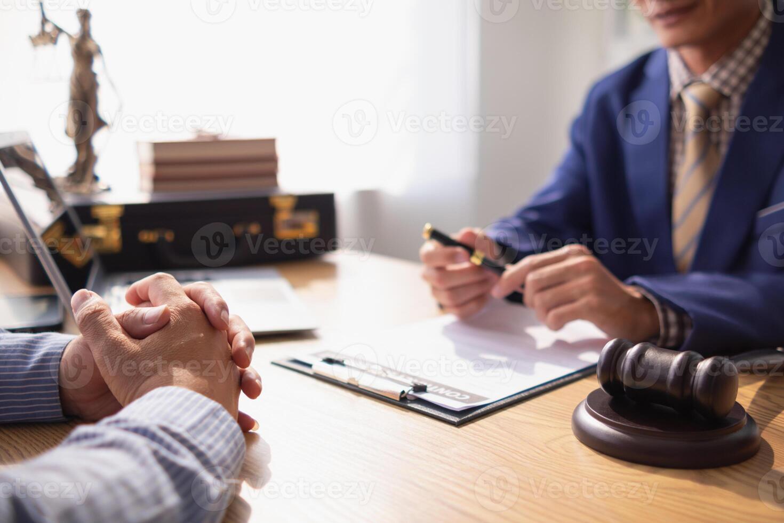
[request] Nearer to camera: the checkered dress shirt, or the black clipboard?
A) the checkered dress shirt
B) the black clipboard
[reply] B
[request] Measure the width of the black and gold pen @ column 472, row 254 from the image.
[reply] 1.1 centimeters
[request] Distance of the black clipboard @ column 437, row 409 relative to the checkered dress shirt @ column 722, row 122?
A) 48.0 centimeters
B) 86.4 centimeters
C) 26.7 centimeters
D) 155.4 centimeters
[reply] A
[request] Report the point-to-point distance between the gavel sound block @ column 665, row 409 and the black and gold pen @ column 472, row 254.
A) 15.7 centimeters
B) 29.8 centimeters
[reply] B
